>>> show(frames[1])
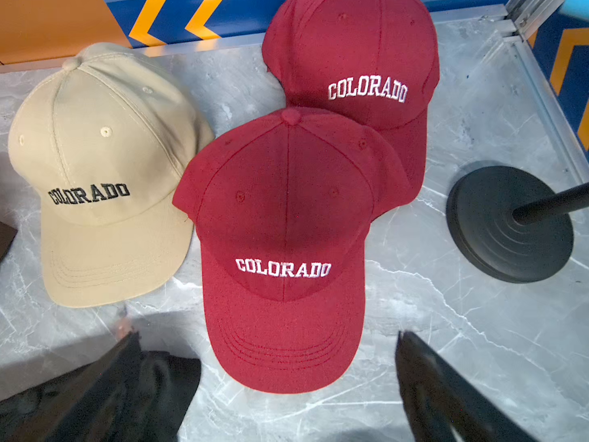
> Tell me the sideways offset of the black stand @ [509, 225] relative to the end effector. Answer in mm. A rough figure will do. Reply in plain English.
For the black stand @ [509, 225]: 238mm to the right.
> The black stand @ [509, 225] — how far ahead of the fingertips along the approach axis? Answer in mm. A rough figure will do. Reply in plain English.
The black stand @ [509, 225] is 168mm ahead.
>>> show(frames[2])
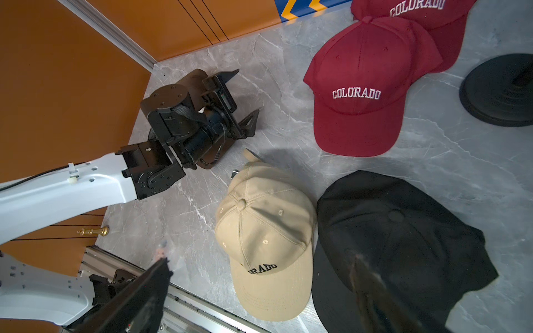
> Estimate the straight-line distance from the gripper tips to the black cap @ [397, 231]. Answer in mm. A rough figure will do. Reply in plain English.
The black cap @ [397, 231] is 208mm away.
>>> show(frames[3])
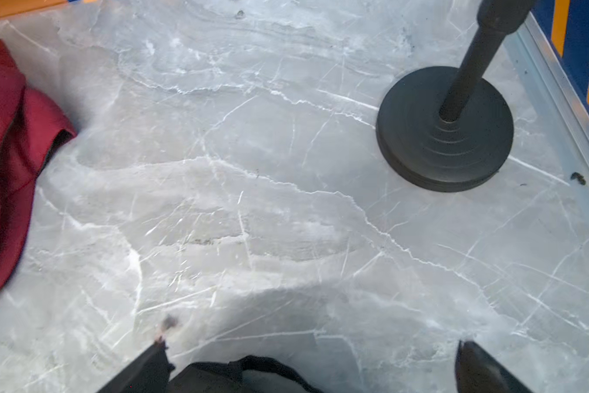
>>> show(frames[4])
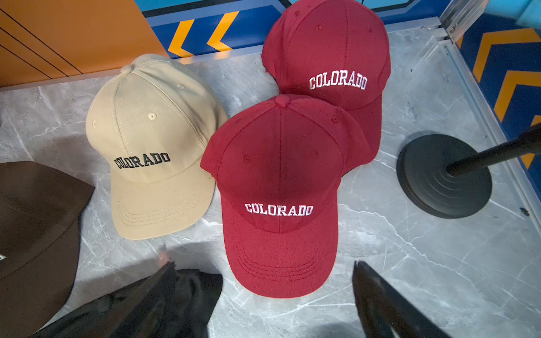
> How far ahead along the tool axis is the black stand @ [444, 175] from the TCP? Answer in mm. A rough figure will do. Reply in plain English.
165mm more.
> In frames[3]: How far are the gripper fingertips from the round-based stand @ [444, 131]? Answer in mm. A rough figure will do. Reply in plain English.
The gap is 213mm.
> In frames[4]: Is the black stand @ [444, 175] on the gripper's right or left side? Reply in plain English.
Pretty sure it's right.
